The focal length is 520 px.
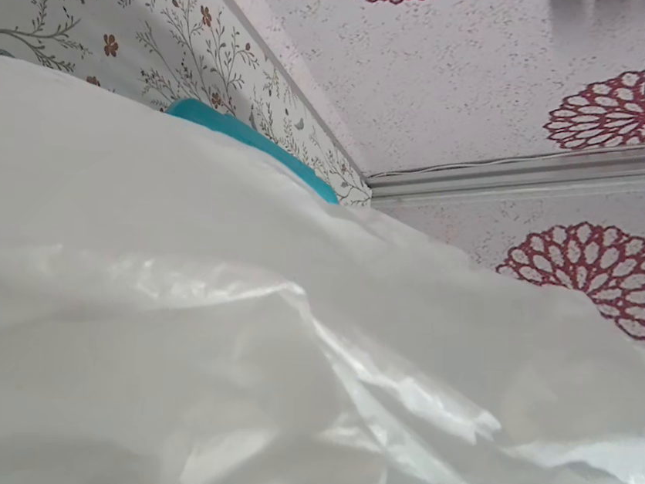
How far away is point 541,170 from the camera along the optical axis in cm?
88.7

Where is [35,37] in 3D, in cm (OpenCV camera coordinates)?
(-18.8, -12.8, 30.3)

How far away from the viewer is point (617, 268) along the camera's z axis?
33.39 inches

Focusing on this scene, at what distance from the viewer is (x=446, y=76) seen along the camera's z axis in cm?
71.7

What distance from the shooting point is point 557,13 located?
0.62m

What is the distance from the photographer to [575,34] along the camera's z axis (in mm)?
646

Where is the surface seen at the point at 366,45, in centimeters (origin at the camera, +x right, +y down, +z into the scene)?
(4.4, -22.4, 66.5)

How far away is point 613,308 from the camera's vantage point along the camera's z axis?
0.83 m

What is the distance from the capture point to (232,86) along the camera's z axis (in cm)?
52.8

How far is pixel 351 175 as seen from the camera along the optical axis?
0.83 meters

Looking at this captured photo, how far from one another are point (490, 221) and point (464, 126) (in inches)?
6.73

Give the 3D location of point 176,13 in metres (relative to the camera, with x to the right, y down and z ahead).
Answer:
(-0.131, -0.192, 0.443)

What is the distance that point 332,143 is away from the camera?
774 mm
